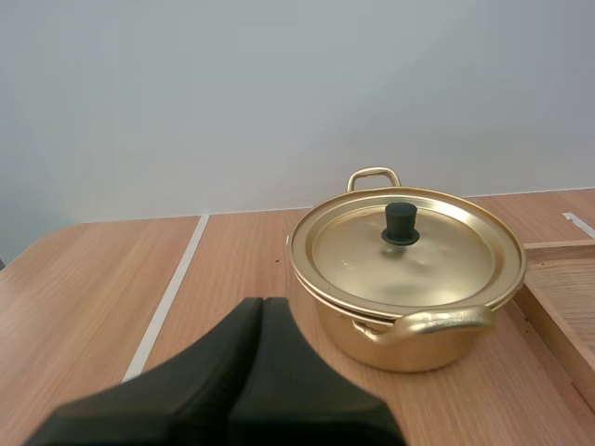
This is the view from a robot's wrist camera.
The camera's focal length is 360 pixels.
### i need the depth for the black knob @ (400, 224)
Estimated at 26.0 cm.

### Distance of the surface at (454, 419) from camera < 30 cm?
yes

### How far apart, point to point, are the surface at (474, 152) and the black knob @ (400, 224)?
25.1 cm

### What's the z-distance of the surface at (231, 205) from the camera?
I'd say 48.8 cm.

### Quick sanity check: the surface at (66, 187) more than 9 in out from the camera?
yes

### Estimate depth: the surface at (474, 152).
Around 44.7 cm.

